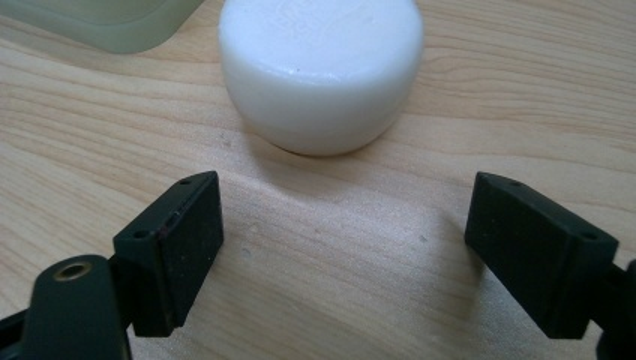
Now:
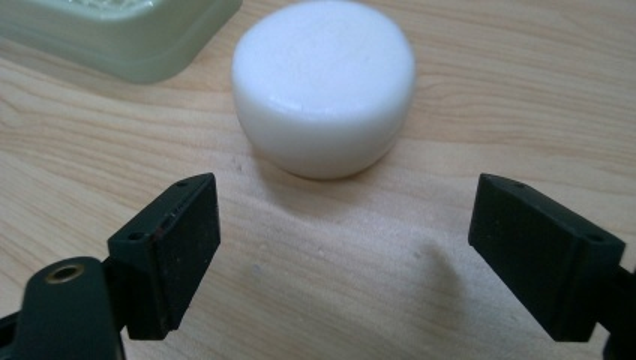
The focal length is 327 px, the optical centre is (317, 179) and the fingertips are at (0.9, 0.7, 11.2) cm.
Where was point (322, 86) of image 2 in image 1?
[321, 47]
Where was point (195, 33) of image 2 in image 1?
out of view
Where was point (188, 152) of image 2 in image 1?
[171, 126]
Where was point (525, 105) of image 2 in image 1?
[536, 80]
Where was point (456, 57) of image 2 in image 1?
[463, 30]
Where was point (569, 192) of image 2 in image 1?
[584, 172]
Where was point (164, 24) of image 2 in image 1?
out of view
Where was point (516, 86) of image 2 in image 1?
[527, 60]
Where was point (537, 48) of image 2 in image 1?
[548, 22]
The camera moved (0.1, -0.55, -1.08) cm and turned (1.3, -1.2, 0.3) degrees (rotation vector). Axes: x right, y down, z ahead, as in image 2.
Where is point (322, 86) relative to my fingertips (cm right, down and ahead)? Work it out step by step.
In image 1: (321, 47)
Lens distortion: small
Without the rotation = (321, 47) rotated by (-1.3, 1.2, -0.3) degrees = (327, 55)
Disparity in y = 55 - 86 = -31 px
Pixels from centre = 55 - 179 = -124 px
Depth = (focal length * move down - pixels from centre * move ahead) / disparity = (327 * (-0.55) - (-124) * (-1.08)) / (-31) = (-179.85 - 133.92) / (-31) = -313.77 / (-31) = 10.1 cm
Right of the camera = (x - centre x) * depth / focal length = (322 - 317) * 10.1 / 327 = 0.2 cm
Down from the camera = (y - centre y) * depth / focal length = (86 - 179) * 10.1 / 327 = -2.9 cm
Offset = (right, down, depth) - fingertips = (0.2, -2.9, 10.1) - (0.9, 0.7, 11.2) = (-0.7, -3.6, -1.1) cm
Between the fingers? no
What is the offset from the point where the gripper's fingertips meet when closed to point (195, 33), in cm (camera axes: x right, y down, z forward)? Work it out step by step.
In image 1: out of view, so can't triangulate
Estimated depth ≈ 15.6 cm
Right of the camera = (x - centre x) * depth / focal length = (195 - 317) * 15.6 / 327 = -5.8 cm
Down from the camera = (y - centre y) * depth / focal length = (33 - 179) * 15.6 / 327 = -7.0 cm
Offset = (right, down, depth) - fingertips = (-5.8, -7.0, 15.6) - (0.9, 0.7, 11.2) = (-6.7, -7.7, 4.4) cm
Between the fingers? no
